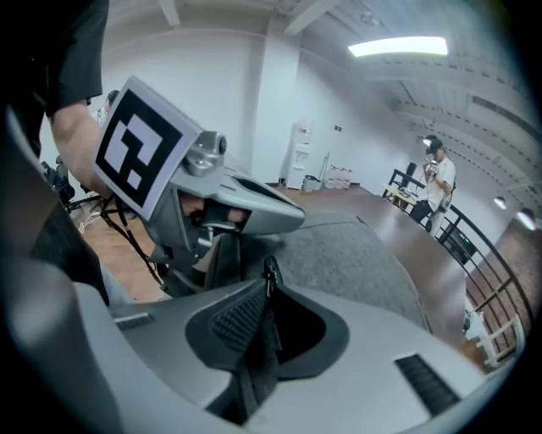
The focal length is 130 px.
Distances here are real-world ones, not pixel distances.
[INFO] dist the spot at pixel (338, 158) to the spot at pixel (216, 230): 337 cm
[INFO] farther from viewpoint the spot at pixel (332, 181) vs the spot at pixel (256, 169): The spot at pixel (332, 181)
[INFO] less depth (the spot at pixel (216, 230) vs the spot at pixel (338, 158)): The spot at pixel (216, 230)
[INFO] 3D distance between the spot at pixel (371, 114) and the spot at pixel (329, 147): 154 cm
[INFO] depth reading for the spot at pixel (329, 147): 246 cm
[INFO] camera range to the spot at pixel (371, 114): 212 cm
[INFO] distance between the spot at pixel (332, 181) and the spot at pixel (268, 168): 161 cm
